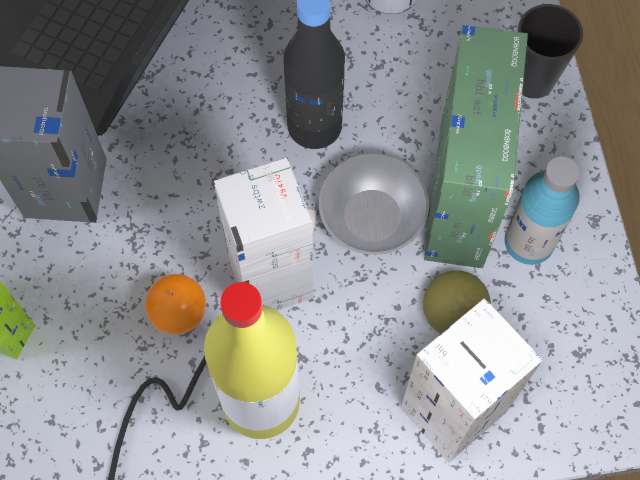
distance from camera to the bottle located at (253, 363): 33.8 inches
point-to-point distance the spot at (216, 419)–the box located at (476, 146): 14.4 inches
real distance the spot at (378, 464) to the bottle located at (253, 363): 9.7 inches
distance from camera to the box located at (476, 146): 37.8 inches
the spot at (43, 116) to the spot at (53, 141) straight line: 1.1 inches
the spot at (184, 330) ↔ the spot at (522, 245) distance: 13.6 inches
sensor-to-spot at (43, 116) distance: 38.6 inches
